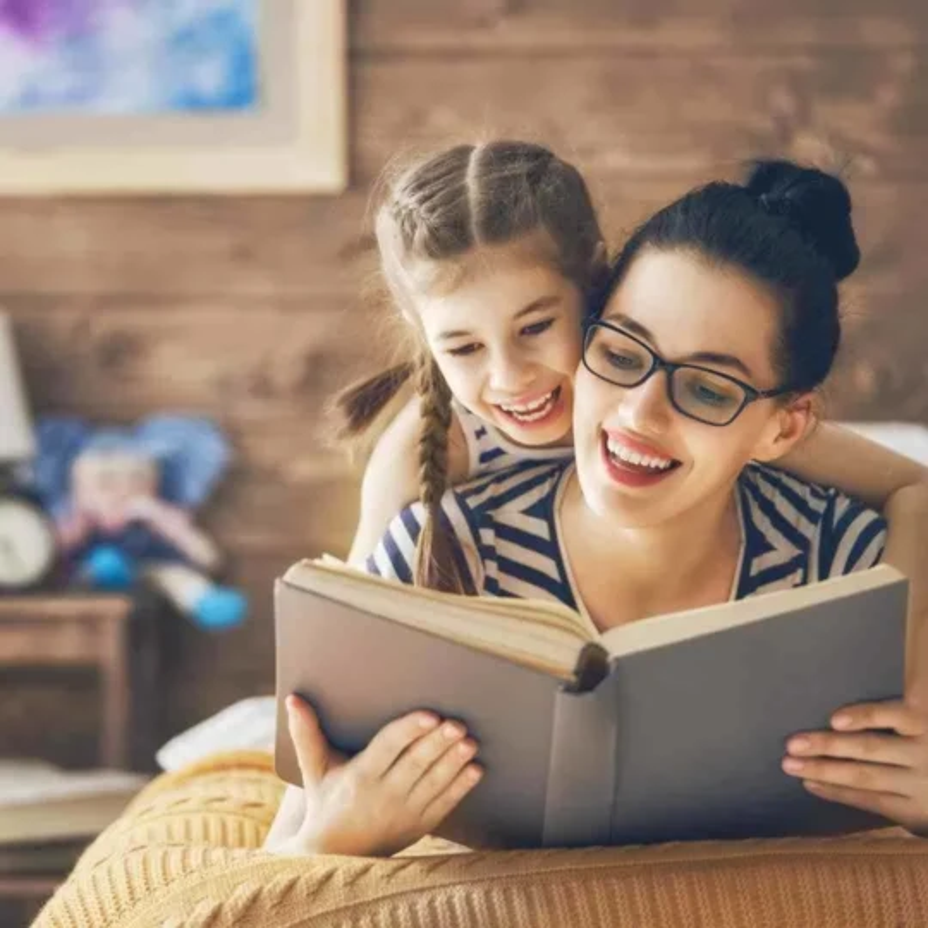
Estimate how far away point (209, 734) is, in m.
2.438
